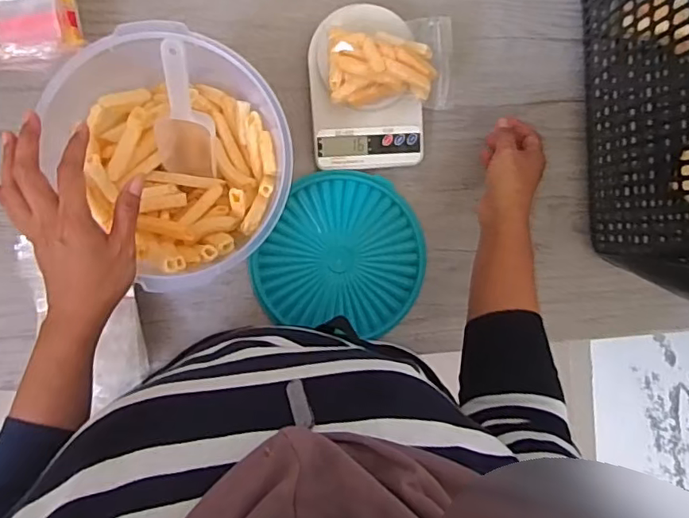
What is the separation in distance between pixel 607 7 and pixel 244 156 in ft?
1.68

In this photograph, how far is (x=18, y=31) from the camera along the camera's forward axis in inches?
22.19

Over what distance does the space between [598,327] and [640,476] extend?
708 mm

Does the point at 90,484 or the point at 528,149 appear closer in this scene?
the point at 90,484

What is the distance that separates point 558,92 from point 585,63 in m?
0.05

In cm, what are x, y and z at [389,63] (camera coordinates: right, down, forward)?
(4.8, -21.2, 59.0)

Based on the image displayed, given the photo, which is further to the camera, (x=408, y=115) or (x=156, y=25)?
(x=408, y=115)

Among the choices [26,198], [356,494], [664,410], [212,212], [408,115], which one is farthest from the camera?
[664,410]

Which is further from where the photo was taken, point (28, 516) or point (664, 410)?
point (664, 410)

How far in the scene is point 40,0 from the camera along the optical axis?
1.846 feet

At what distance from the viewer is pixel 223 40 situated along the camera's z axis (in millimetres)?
649

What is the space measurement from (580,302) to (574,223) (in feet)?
0.35

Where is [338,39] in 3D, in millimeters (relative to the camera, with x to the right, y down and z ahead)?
(-7, -237, 587)

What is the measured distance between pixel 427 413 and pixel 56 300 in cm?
30.1

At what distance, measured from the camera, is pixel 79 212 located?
422mm

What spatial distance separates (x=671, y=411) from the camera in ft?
3.74

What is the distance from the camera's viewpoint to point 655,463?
1206mm

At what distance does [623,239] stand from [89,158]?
2.031ft

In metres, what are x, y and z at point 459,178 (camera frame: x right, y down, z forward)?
(0.144, -0.100, 0.683)

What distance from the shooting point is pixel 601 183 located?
27.04 inches

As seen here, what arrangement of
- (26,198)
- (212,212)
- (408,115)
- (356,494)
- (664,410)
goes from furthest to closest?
(664,410)
(408,115)
(212,212)
(26,198)
(356,494)

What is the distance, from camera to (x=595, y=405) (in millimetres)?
1402

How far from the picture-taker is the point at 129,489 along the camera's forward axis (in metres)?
0.26
